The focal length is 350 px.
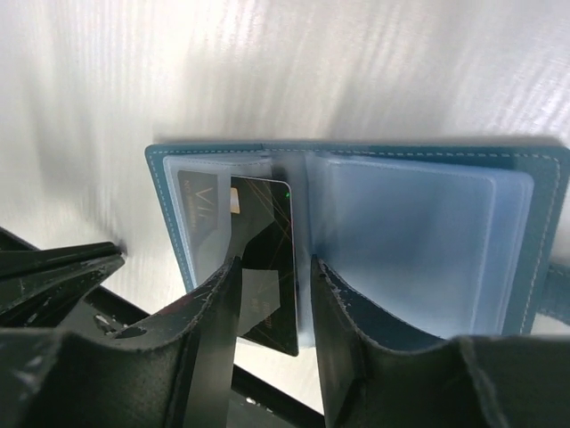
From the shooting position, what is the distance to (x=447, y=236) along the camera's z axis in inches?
4.88

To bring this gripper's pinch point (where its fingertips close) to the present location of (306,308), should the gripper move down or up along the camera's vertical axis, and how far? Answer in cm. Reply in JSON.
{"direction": "down", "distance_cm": 2.2}

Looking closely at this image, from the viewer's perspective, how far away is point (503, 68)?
10.0cm

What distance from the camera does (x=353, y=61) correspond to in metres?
0.115

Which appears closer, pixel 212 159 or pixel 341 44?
pixel 341 44

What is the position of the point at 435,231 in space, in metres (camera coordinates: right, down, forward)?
(0.054, 0.005, 0.125)

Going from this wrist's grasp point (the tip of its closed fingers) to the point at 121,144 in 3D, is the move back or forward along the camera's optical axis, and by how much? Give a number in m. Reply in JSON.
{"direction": "forward", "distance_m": 0.023}

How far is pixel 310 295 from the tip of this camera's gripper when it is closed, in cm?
2.2

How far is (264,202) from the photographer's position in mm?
139

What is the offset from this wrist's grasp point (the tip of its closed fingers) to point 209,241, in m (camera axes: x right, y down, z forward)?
(-0.030, -0.009, 0.010)

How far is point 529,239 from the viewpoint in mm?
116

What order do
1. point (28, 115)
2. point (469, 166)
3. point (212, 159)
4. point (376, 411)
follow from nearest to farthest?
point (376, 411), point (469, 166), point (212, 159), point (28, 115)

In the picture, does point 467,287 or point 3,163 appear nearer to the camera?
point 467,287

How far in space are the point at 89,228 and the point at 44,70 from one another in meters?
0.090

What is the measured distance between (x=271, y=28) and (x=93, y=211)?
15.0cm

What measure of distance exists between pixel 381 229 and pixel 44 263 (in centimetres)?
16.0

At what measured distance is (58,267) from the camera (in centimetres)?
17.4

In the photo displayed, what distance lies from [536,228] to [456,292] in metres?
0.035

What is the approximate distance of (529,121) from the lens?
103 mm

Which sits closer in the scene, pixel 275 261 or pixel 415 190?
pixel 415 190

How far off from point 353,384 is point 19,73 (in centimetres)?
21.7

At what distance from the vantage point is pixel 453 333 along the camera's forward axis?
0.138m

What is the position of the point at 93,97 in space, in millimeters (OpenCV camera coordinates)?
(-92, -57, 166)

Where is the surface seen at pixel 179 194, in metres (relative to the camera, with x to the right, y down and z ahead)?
(-0.047, -0.010, 0.156)

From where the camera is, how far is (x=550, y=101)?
9.9 centimetres

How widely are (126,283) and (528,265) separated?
0.214 metres

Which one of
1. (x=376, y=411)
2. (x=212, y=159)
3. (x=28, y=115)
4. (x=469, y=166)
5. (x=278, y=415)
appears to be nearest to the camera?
(x=376, y=411)
